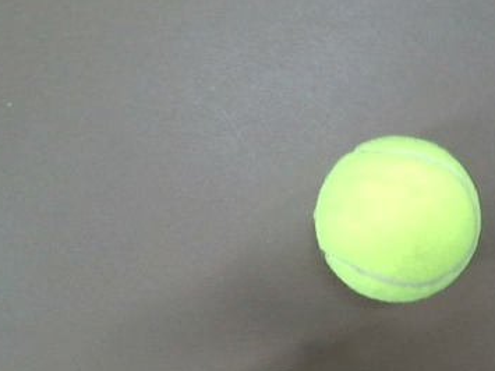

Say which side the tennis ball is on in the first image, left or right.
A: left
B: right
B
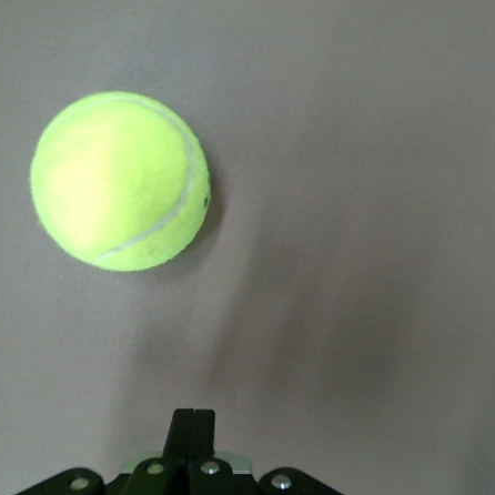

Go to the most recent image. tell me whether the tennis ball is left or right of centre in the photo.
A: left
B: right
A
